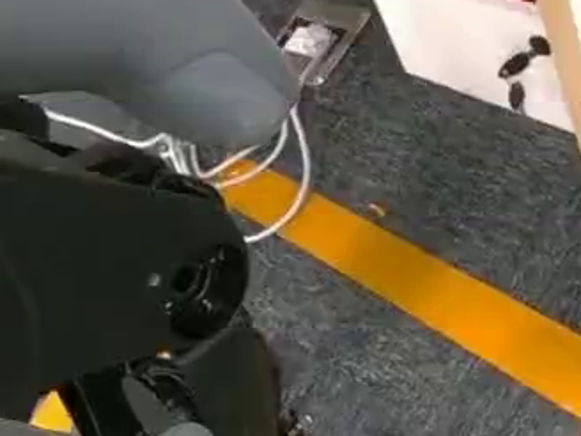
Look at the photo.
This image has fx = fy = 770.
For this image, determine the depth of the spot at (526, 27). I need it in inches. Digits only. 26.8
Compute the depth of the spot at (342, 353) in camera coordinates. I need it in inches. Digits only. 29.4
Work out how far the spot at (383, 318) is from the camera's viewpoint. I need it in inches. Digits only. 29.4
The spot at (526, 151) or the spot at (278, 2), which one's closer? spot at (526, 151)
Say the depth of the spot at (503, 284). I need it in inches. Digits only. 28.1
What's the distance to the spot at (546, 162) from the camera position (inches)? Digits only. 30.2
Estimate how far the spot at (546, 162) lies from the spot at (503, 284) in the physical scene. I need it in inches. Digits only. 5.5
